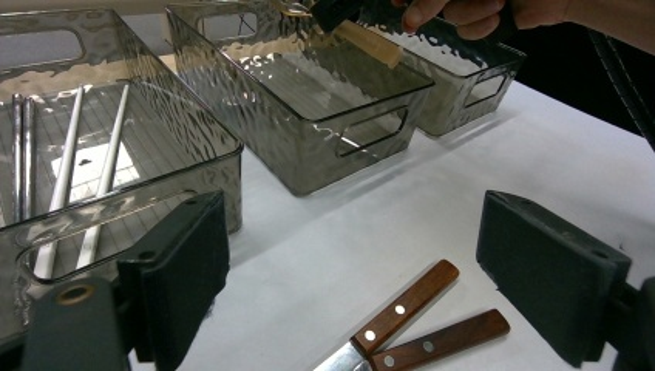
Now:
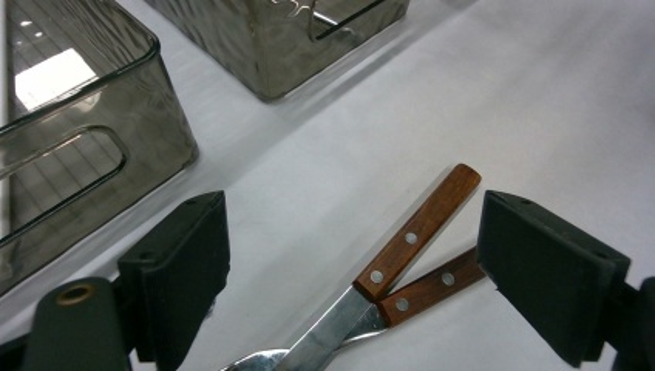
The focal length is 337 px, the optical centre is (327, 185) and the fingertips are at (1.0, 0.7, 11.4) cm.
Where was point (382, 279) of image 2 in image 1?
[374, 337]
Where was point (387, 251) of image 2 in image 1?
[379, 317]
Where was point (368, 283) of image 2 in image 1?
[363, 340]
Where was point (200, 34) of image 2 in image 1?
[256, 143]
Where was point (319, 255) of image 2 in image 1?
[325, 315]
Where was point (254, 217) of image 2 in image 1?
[276, 278]
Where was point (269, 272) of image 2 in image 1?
[283, 323]
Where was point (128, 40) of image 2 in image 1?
[218, 142]
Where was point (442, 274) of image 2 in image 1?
[424, 342]
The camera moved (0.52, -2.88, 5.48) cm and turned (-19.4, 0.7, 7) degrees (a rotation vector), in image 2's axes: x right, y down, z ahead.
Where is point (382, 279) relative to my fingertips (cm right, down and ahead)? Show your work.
Match in image 1: (374, 337)
Lens distortion: small
Without the rotation = (374, 337) rotated by (19.4, -0.7, -7) degrees = (376, 208)
Disparity in y = 208 - 279 = -71 px
Pixels from centre = 208 - 185 = 23 px
Depth = (focal length * move down - pixels from centre * move ahead) / disparity = (337 * (-2.88) - 23 * 5.48) / (-71) = (-970.56 - 126.04) / (-71) = -1096.6 / (-71) = 15.4 cm
Right of the camera = (x - centre x) * depth / focal length = (382 - 327) * 15.4 / 337 = 2.5 cm
Down from the camera = (y - centre y) * depth / focal length = (279 - 185) * 15.4 / 337 = 4.3 cm
Offset = (right, down, depth) - fingertips = (2.5, 4.3, 15.4) - (1.0, 0.7, 11.4) = (1.5, 3.6, 4.0) cm
Between the fingers? no
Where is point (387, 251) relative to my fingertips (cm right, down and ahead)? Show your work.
Match in image 1: (379, 317)
Lens distortion: small
Without the rotation = (379, 317) rotated by (19.4, -0.7, -7) degrees = (379, 190)
Disparity in y = 190 - 251 = -61 px
Pixels from centre = 190 - 185 = 5 px
Depth = (focal length * move down - pixels from centre * move ahead) / disparity = (337 * (-2.88) - 5 * 5.48) / (-61) = (-970.56 - 27.4) / (-61) = -997.96 / (-61) = 16.4 cm
Right of the camera = (x - centre x) * depth / focal length = (387 - 327) * 16.4 / 337 = 2.9 cm
Down from the camera = (y - centre y) * depth / focal length = (251 - 185) * 16.4 / 337 = 3.2 cm
Offset = (right, down, depth) - fingertips = (2.9, 3.2, 16.4) - (1.0, 0.7, 11.4) = (1.9, 2.5, 5.0) cm
Between the fingers? no
